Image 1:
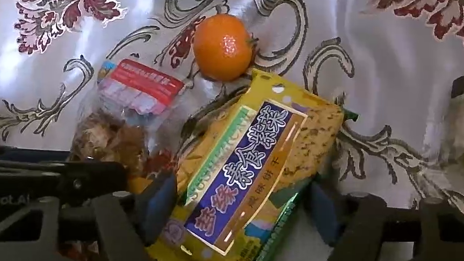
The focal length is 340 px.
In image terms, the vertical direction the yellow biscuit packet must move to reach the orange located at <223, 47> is up.
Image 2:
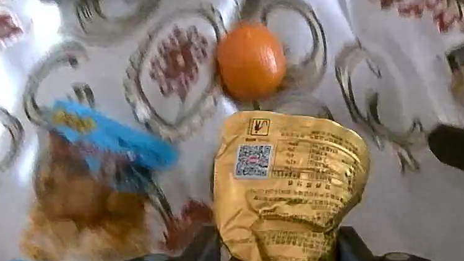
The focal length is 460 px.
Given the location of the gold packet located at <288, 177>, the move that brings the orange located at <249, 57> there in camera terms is 0.6 inches to the right, 1.9 inches down and 2.4 inches back.
